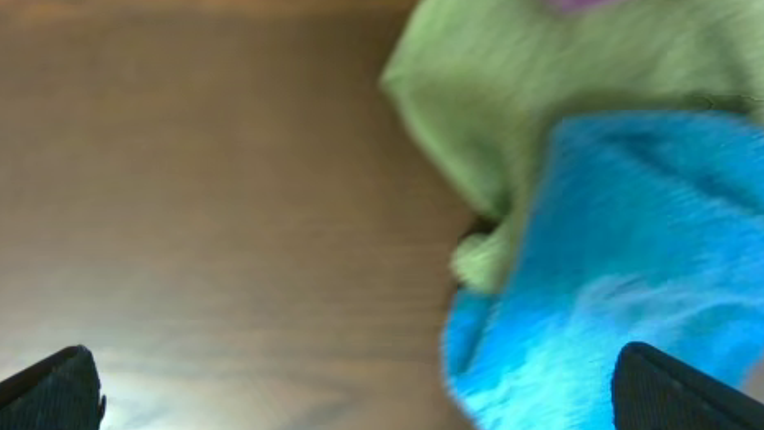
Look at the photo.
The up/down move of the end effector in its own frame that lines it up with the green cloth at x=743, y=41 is 1.6 in up.
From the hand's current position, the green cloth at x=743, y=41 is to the right.
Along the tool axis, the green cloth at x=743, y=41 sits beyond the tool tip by 5.5 in.
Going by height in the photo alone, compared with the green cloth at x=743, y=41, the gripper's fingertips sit lower.
